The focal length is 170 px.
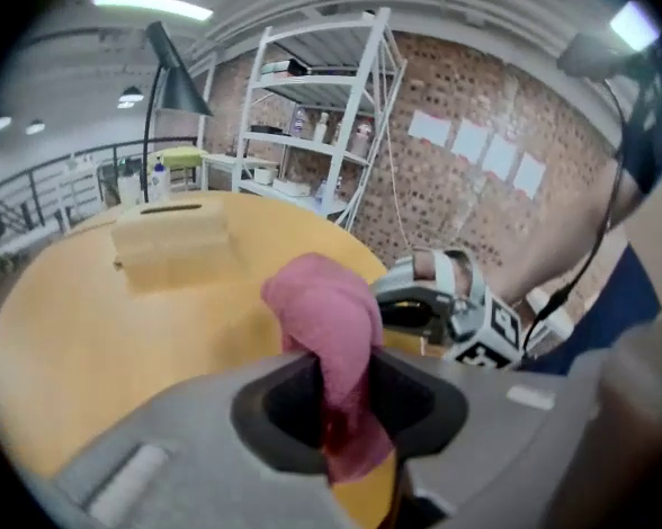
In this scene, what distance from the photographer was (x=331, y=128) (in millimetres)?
1311

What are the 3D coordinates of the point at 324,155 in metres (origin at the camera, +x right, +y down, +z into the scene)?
(-0.068, -1.056, 1.481)

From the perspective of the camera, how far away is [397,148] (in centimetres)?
115.0

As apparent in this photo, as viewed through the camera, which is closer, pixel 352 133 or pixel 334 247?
pixel 334 247

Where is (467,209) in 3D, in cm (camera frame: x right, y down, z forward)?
(107.5, -43.4, 107.3)

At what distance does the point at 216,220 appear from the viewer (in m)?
0.296

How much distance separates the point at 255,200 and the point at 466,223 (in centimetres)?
147.6

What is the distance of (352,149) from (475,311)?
1394mm

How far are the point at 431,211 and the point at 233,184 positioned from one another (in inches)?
69.42

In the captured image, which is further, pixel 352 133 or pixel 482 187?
pixel 352 133

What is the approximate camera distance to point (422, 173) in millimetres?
1145

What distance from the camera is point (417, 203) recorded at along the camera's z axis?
125.8 centimetres

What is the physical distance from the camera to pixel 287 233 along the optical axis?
1.552 ft

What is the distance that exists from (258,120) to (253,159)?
1.774 feet

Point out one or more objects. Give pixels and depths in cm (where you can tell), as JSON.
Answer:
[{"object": "brick wall", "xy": [480, 125]}, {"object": "black lamp", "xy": [172, 83]}, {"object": "pink cloth", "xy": [325, 314], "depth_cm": 9.2}, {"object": "white shelf rack", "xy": [321, 113]}]

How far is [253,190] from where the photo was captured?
1.252 meters

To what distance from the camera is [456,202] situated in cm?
109.8

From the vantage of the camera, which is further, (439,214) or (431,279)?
(439,214)
